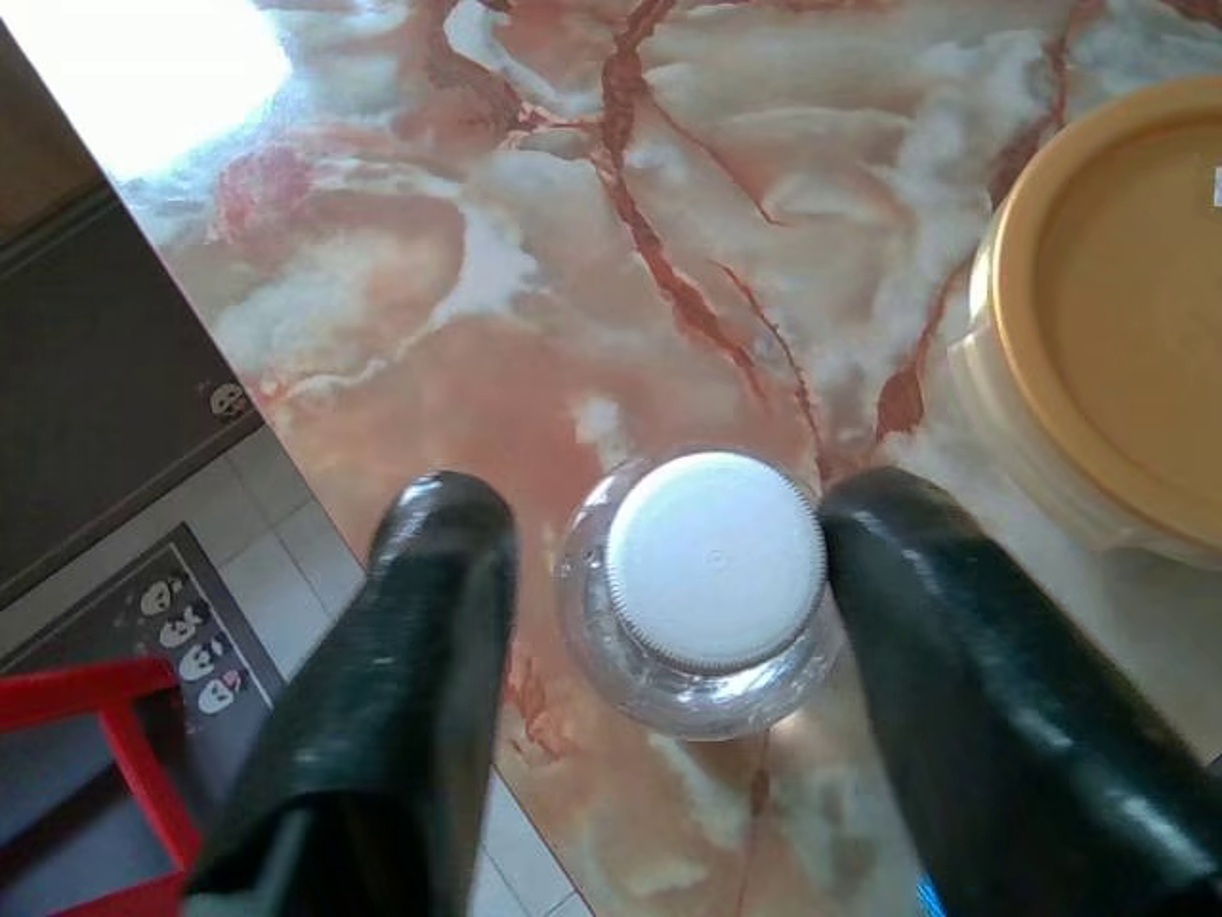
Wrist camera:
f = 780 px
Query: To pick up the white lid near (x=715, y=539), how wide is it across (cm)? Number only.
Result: 2.6
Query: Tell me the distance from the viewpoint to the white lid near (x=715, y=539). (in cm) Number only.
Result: 9.5
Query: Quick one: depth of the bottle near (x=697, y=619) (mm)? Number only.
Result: 92
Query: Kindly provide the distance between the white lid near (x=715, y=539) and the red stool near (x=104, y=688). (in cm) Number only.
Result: 102.4
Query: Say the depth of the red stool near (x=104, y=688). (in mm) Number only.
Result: 882
